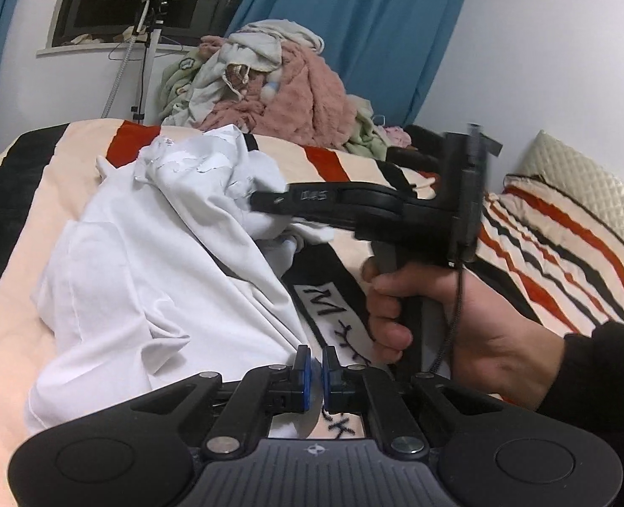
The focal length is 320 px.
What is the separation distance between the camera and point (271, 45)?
1080 millimetres

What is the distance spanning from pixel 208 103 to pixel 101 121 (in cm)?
71.0

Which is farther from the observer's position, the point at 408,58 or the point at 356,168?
the point at 408,58

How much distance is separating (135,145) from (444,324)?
508mm

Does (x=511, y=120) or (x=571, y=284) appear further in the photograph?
(x=511, y=120)

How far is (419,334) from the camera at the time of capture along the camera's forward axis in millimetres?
200

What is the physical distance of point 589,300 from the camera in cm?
66.5

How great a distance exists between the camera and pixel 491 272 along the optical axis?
0.521m

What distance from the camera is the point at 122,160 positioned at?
390mm

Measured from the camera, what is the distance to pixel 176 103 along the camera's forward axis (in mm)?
1161

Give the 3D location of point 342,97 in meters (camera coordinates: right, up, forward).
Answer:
(0.132, 0.695, 1.273)

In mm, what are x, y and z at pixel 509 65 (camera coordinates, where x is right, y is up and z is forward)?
(1206, 1206, 1414)

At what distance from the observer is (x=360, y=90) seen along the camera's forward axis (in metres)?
1.811

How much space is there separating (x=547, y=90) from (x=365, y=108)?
3.679 feet

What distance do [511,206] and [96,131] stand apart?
4.886ft

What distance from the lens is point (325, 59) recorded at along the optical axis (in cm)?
160.0

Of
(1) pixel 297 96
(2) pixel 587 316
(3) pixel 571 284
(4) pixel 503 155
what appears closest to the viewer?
(2) pixel 587 316
